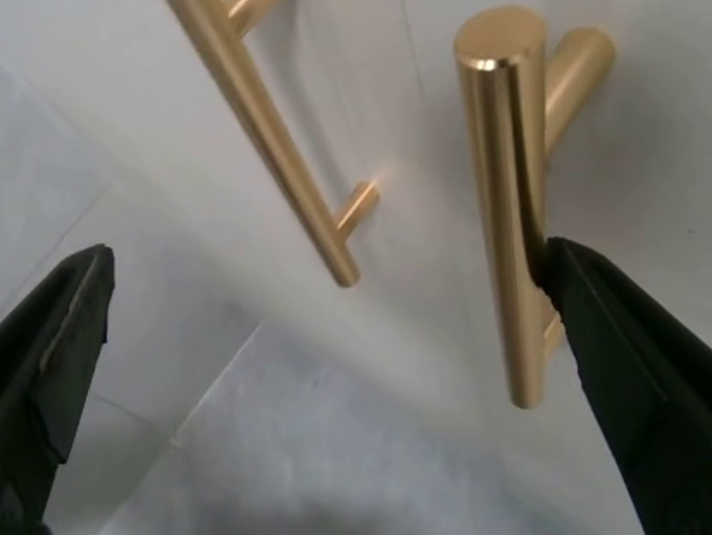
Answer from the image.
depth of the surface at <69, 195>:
52 cm.
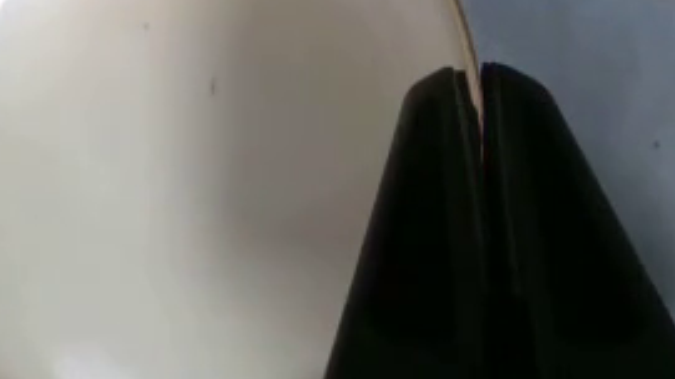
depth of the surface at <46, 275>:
19 cm.
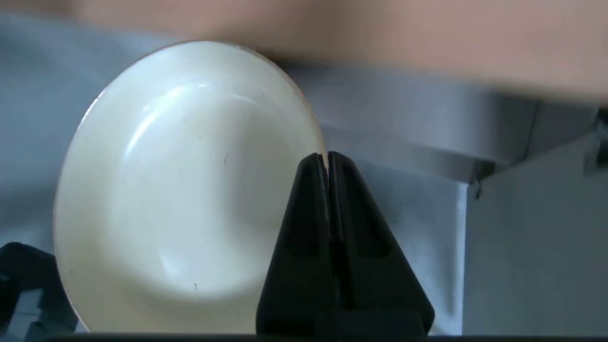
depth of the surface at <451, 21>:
18 cm.
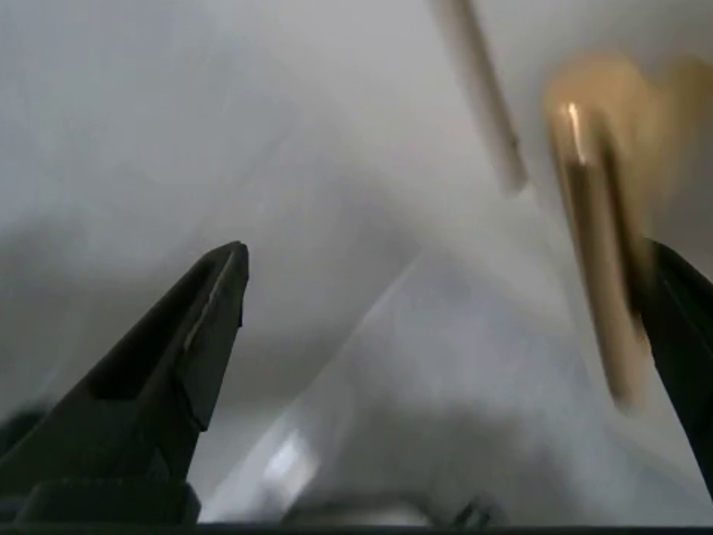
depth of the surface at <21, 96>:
42 cm.
